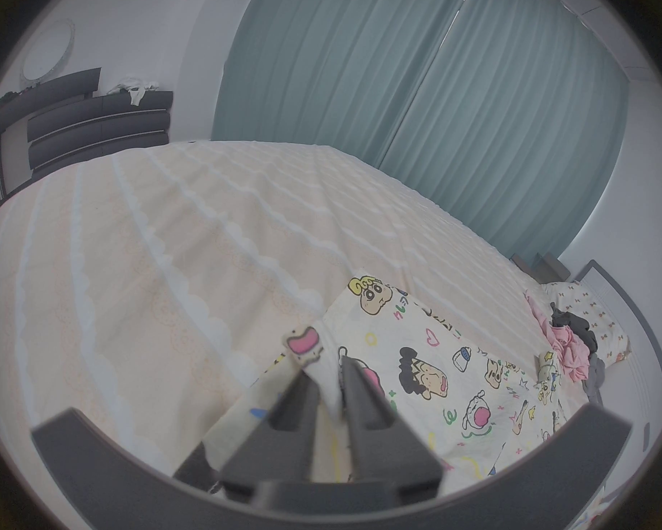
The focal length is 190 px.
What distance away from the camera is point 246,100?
115.8 centimetres

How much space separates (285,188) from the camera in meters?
0.325

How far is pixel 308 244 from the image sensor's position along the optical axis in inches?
8.76

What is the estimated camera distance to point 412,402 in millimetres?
113

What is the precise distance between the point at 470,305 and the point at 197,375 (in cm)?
37.8

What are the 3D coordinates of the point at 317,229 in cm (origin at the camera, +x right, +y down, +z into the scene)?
(-1.9, -4.9, 25.6)

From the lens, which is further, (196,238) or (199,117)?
(199,117)

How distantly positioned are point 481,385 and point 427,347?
0.091m

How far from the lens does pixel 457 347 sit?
178 millimetres

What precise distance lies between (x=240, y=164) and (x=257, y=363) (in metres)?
0.395

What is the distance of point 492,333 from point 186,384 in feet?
1.289

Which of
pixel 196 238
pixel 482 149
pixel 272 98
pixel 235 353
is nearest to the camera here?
pixel 235 353

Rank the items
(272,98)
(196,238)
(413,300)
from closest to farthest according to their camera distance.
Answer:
(196,238), (413,300), (272,98)

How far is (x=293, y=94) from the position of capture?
41.71 inches

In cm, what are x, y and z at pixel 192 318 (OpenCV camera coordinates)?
(-9.6, 3.8, 11.0)

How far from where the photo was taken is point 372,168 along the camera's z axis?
3.241 ft

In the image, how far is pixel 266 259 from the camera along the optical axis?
7.08 inches

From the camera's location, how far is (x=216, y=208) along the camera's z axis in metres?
0.207

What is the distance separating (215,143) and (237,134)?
135.4 centimetres

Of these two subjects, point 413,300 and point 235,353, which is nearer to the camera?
point 235,353

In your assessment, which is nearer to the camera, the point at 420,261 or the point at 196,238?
the point at 196,238

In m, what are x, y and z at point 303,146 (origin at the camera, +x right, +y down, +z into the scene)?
(-0.124, -0.540, 0.764)

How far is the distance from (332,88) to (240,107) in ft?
2.721
